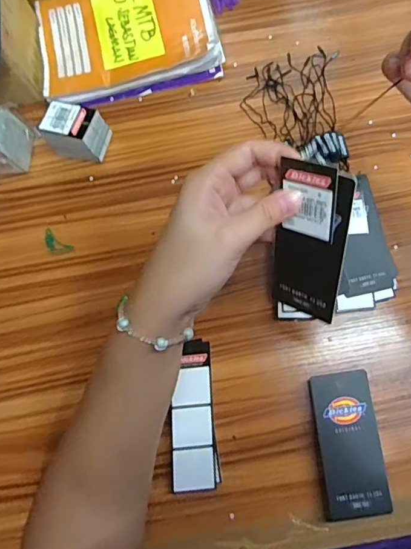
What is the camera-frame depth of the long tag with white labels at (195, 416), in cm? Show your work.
Edges: (193, 338), (197, 492)
Actual size across the view ≈ 13.5 cm
Apparent size = √((197 - 193)² + (492 - 338)²) = 154 px
Focal length ≈ 440 px
Distance = focal length · actual size / apparent size = 440 · 13.5 / 154 = 38.6 cm
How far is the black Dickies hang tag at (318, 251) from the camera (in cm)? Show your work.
Edges: (320, 164), (295, 310)
Actual size across the view ≈ 9.4 cm
Apparent size = √((320 - 295)² + (310 - 164)²) = 148 px
Distance = focal length · actual size / apparent size = 440 · 9.4 / 148 = 27.9 cm
